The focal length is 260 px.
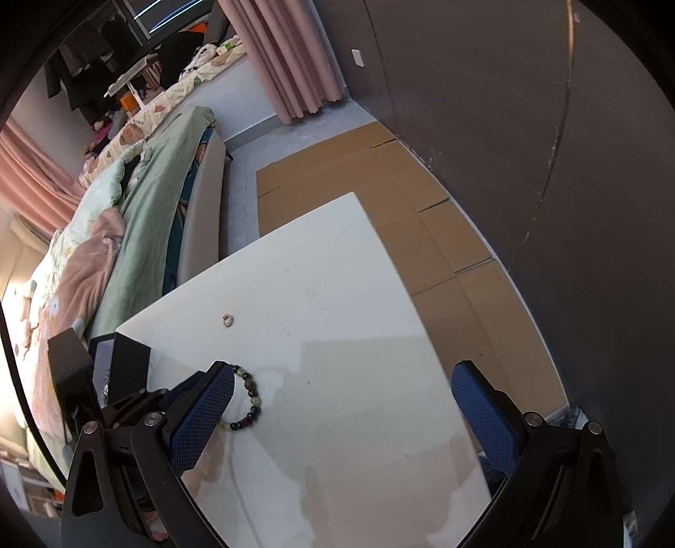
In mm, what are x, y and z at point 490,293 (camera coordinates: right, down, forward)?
(395, 10, 609)

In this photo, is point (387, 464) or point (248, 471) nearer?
point (387, 464)

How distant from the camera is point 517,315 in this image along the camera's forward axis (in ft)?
1.840

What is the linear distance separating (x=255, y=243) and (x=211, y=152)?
1132 mm

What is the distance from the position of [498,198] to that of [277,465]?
66.7 cm

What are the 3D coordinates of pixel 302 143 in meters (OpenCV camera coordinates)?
(-0.205, -0.771, 1.208)

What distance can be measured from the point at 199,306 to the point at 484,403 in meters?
0.296

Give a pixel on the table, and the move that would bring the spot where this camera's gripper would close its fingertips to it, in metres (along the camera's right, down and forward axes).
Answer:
(357, 296), offset (0.013, -0.031, 0.088)

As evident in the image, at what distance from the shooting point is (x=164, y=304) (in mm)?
299

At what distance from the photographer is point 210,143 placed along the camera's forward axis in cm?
106.9

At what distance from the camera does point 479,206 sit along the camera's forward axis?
633 mm

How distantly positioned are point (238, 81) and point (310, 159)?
0.772m

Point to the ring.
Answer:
[227,321]

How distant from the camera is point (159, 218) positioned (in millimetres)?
563

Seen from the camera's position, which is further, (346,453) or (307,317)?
(307,317)

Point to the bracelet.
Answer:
(255,397)

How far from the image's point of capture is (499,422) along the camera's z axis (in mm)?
64

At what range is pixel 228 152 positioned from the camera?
4.687 feet

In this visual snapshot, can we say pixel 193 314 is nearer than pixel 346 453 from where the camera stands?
No

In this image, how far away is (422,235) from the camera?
0.748 meters
